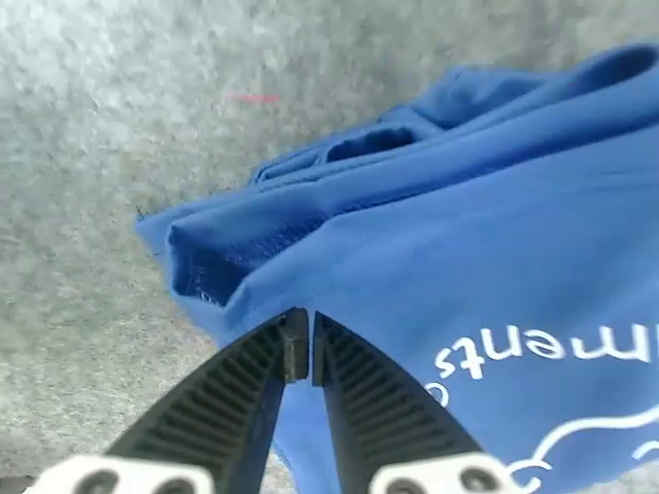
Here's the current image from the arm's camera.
| camera-to-pixel (64, 18) distance | 5.0 in. |
| farther target (pixel (91, 438), pixel (200, 161)) | Pixel (91, 438). |
| pixel (411, 69) distance from pixel (91, 438) | 8.1 in. |
